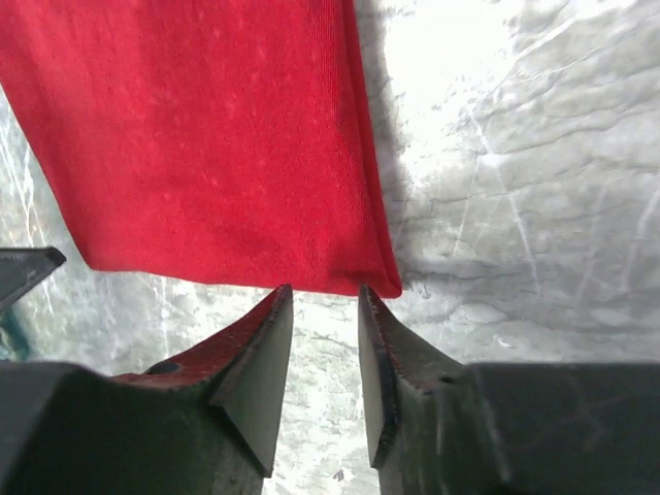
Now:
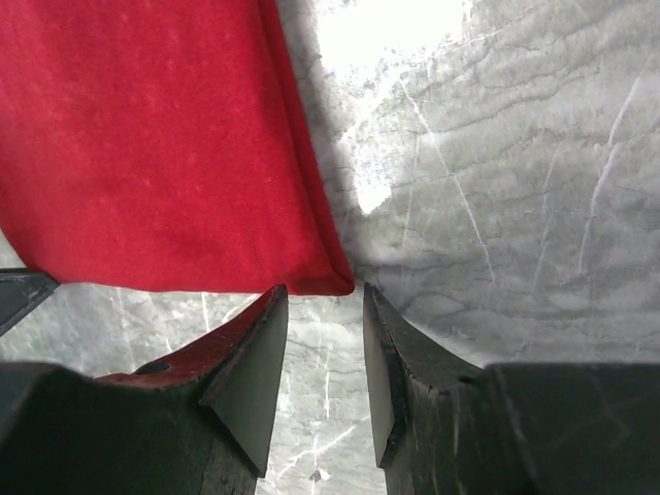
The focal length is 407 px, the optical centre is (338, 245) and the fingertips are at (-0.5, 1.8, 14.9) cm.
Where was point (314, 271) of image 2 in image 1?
[368, 273]
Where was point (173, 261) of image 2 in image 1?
[229, 256]
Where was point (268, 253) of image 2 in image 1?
[325, 253]
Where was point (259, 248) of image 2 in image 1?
[317, 248]
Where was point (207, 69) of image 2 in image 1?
[289, 84]
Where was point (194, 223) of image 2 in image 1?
[254, 221]
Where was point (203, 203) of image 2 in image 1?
[267, 204]
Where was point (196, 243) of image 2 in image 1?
[254, 241]
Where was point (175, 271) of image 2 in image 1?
[230, 265]
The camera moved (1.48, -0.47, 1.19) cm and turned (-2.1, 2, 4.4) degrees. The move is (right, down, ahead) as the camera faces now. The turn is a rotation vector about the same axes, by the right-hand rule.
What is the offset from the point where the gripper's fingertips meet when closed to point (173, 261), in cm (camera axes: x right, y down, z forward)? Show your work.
Match in image 1: (229, 256)
Lens distortion: small
With the camera's turn undone = (229, 256) rotated by (2.1, -2, -4.4) degrees = (214, 250)
Parallax in x = 214 - 173 = 41 px
Pixels from centre = 214 - 338 = -124 px
Depth = (focal length * move right - pixels from centre * move ahead) / parallax = (407 * 1.48 - (-124) * 1.19) / 41 = (602.36 - (-147.56)) / 41 = 749.92 / 41 = 18.3 cm
Right of the camera = (x - centre x) * depth / focal length = (173 - 338) * 18.3 / 407 = -7.4 cm
Down from the camera = (y - centre y) * depth / focal length = (261 - 245) * 18.3 / 407 = 0.7 cm
Offset = (right, down, depth) - fingertips = (-7.4, 0.7, 18.3) - (-0.5, 1.8, 14.9) = (-6.9, -1.1, 3.4) cm
Would closing now pinch that exact spot? no
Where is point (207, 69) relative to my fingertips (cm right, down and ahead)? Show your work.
Match in image 1: (289, 84)
Lens distortion: small
With the camera's turn undone = (289, 84) rotated by (2.1, -2, -4.4) degrees = (261, 70)
Parallax in x = 261 - 207 = 54 px
Pixels from centre = 261 - 338 = -77 px
Depth = (focal length * move right - pixels from centre * move ahead) / parallax = (407 * 1.48 - (-77) * 1.19) / 54 = (602.36 - (-91.63)) / 54 = 693.99 / 54 = 12.9 cm
Right of the camera = (x - centre x) * depth / focal length = (207 - 338) * 12.9 / 407 = -4.2 cm
Down from the camera = (y - centre y) * depth / focal length = (69 - 245) * 12.9 / 407 = -5.6 cm
Offset = (right, down, depth) - fingertips = (-4.2, -5.6, 12.9) - (-0.5, 1.8, 14.9) = (-3.7, -7.4, -2.0) cm
Would closing now pinch that exact spot? no
